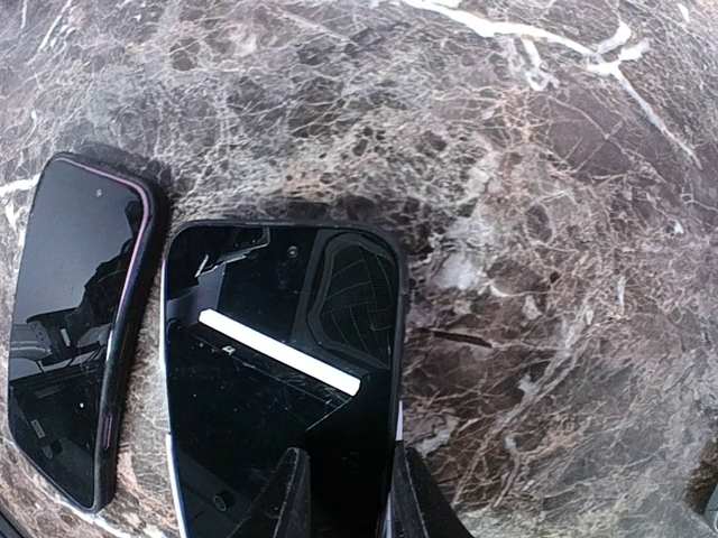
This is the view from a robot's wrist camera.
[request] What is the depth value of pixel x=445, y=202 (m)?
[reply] Close to 0.108 m.
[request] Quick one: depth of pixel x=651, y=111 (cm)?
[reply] Estimated at 9.4 cm.
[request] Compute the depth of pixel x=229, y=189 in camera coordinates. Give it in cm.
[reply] Depth: 12.1 cm.
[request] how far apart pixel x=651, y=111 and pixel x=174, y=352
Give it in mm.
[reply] Estimated: 174 mm.
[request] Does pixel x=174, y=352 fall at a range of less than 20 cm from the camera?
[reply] Yes.
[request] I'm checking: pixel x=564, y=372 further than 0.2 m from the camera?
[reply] No.
